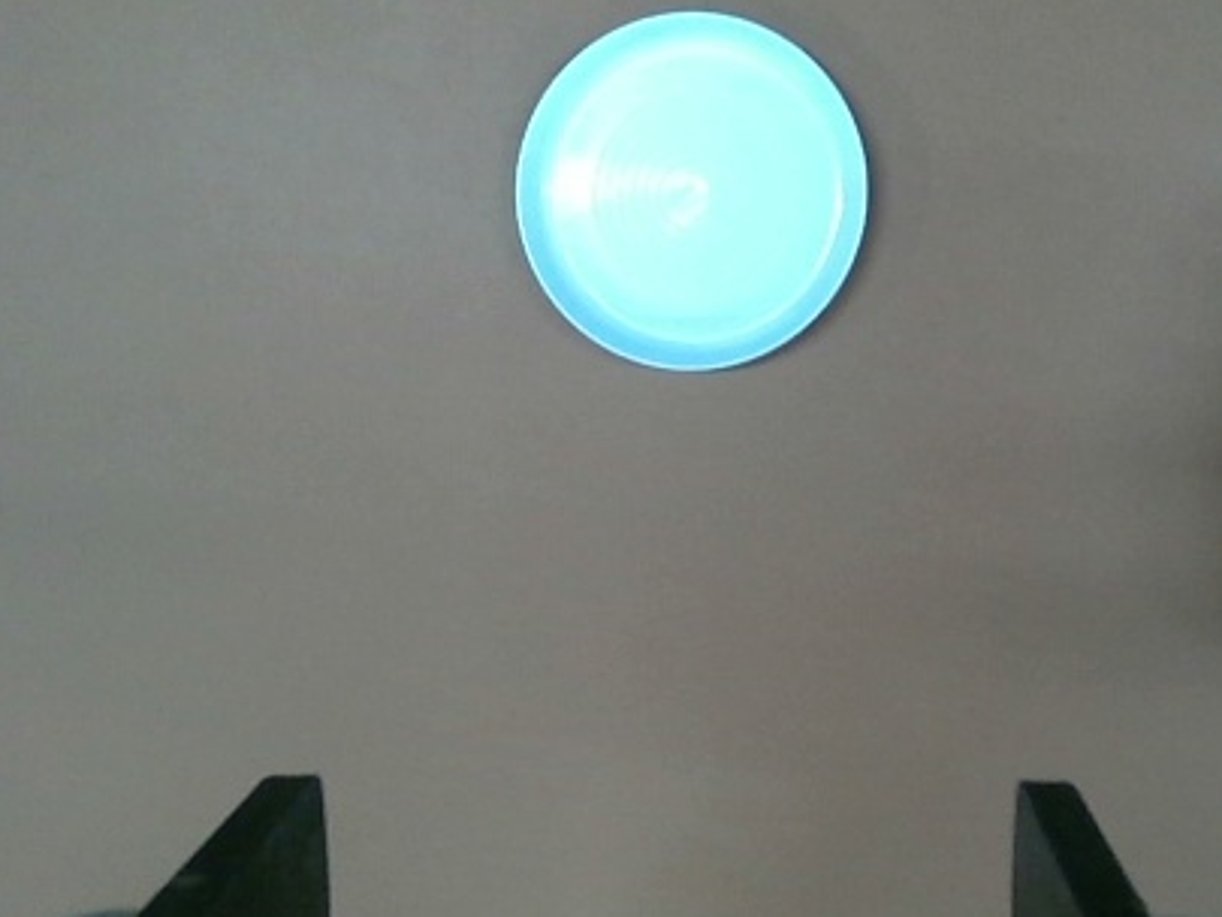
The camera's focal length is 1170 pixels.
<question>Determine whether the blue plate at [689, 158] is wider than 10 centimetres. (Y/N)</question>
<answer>Y.</answer>
